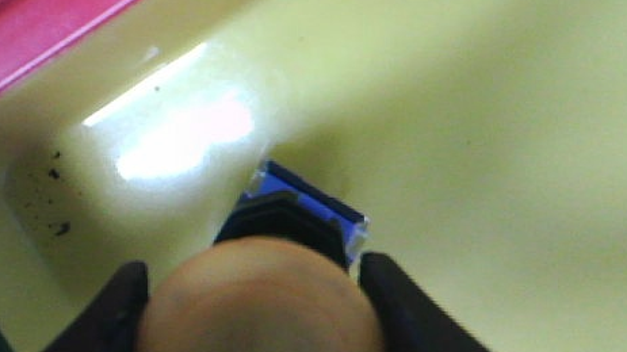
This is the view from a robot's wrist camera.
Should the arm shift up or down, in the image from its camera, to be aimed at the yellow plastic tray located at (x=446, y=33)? up
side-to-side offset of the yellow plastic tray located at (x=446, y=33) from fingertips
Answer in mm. 47 mm to the right
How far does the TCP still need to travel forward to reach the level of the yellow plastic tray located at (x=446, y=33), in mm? about 72 mm
